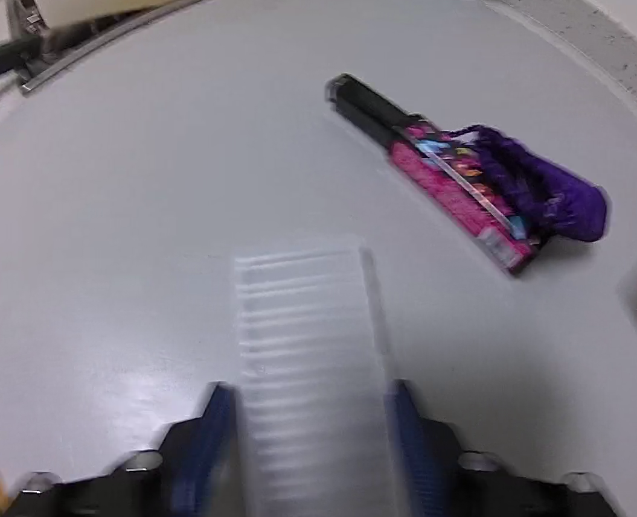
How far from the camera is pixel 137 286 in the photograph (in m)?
0.14

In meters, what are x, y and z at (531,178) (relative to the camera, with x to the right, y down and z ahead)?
(0.083, -0.033, 0.125)

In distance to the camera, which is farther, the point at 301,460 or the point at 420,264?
the point at 420,264

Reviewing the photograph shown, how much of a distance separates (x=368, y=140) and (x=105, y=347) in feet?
0.50

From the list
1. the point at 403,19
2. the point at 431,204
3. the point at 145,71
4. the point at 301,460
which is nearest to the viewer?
the point at 301,460

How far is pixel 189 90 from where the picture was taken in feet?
0.65

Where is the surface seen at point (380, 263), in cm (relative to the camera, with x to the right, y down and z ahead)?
(2.5, 0.2, 14.8)

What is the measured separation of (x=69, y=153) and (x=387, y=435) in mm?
220

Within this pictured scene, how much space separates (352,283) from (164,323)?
7.5 centimetres

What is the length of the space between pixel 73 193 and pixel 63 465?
133mm

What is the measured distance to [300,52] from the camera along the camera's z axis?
21.7 cm

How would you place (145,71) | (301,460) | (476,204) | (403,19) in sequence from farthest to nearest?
1. (403,19)
2. (145,71)
3. (476,204)
4. (301,460)

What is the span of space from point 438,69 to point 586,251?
14.6cm

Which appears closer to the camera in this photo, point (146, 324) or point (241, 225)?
point (146, 324)

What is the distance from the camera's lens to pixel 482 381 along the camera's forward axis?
12.7cm

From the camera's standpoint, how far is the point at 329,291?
0.14 m

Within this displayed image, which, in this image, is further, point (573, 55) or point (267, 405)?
point (573, 55)

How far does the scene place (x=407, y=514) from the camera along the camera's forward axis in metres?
0.10

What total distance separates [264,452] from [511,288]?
121 millimetres

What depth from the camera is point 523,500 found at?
5.8 cm

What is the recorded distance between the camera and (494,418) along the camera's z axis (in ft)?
0.40

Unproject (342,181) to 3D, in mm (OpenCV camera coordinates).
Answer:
(11, -35, 166)

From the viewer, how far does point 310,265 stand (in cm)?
14.7
